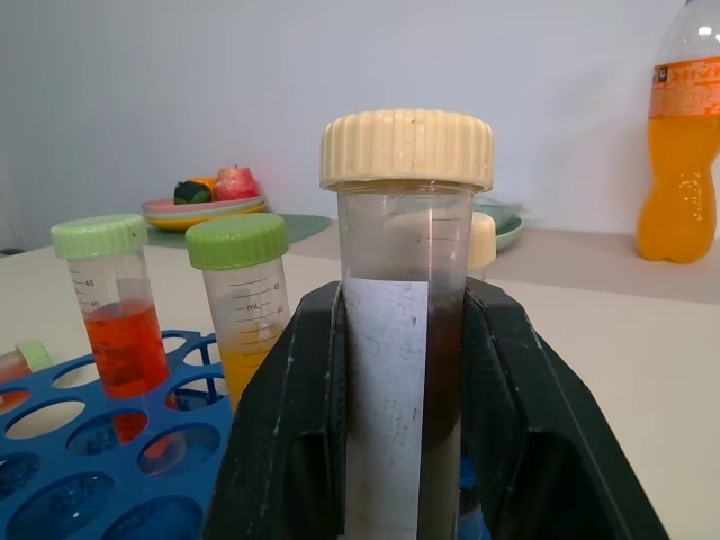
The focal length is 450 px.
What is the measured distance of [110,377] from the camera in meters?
0.189

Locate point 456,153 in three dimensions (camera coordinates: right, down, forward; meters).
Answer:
(0.017, -0.020, 0.075)

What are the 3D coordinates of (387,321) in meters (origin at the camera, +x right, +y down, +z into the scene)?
(0.006, 0.009, 0.078)

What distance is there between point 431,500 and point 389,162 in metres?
0.064

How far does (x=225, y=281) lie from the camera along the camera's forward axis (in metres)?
0.149

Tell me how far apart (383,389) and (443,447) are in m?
0.017

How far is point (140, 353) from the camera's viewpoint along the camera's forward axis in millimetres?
191

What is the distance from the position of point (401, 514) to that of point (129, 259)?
0.150 m

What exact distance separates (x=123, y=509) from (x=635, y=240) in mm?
502

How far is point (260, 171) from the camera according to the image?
2.558 ft

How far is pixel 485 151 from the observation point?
8.0 cm

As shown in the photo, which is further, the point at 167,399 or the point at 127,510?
the point at 167,399

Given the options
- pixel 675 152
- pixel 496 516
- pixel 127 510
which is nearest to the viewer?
pixel 496 516

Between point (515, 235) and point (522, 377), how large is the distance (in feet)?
1.560

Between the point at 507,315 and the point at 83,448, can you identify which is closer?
the point at 507,315

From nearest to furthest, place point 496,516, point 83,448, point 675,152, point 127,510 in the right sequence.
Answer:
point 496,516 → point 127,510 → point 83,448 → point 675,152

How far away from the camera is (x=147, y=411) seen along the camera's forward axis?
178mm

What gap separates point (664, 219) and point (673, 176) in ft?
0.135

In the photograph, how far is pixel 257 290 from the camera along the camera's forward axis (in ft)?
0.504

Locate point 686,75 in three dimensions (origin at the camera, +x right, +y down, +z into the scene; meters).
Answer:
(0.285, -0.166, 0.377)

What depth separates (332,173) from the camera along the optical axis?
0.079 meters

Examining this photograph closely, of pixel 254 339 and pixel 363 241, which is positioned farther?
pixel 254 339

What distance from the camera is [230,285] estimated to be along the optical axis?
150 millimetres
